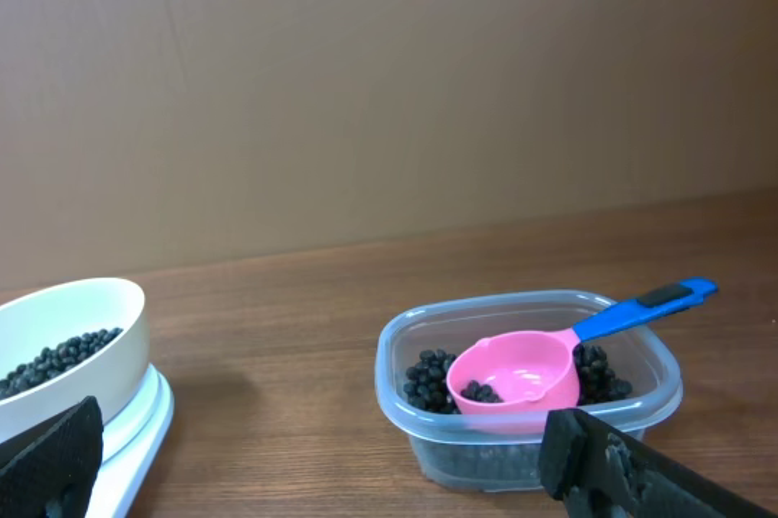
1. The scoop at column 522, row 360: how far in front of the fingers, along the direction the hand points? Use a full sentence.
The remaining forward travel before the fingers are even with the scoop at column 522, row 360 is 6.5 in.
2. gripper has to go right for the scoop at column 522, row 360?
Yep.
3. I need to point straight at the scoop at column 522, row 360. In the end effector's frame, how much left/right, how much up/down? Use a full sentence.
It's 4.6 in to the right and 4.2 in down in the gripper's frame.
